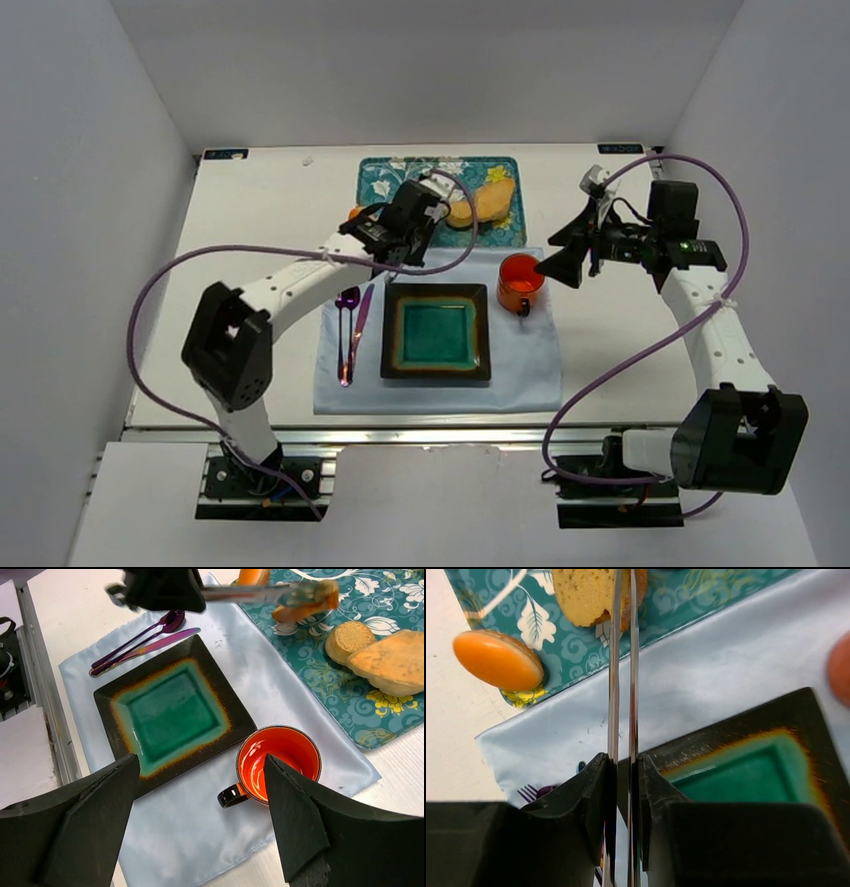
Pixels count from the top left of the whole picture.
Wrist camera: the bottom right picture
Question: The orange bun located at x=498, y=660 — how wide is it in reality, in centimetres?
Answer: 5.2 cm

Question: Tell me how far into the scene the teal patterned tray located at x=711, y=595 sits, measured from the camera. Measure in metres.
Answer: 0.249 m

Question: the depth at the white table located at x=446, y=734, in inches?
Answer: 12.5 in

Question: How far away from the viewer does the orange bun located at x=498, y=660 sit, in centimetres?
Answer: 24.2 cm

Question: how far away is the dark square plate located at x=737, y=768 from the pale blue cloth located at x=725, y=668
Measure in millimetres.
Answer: 98 mm

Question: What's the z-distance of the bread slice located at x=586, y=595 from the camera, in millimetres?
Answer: 234 mm

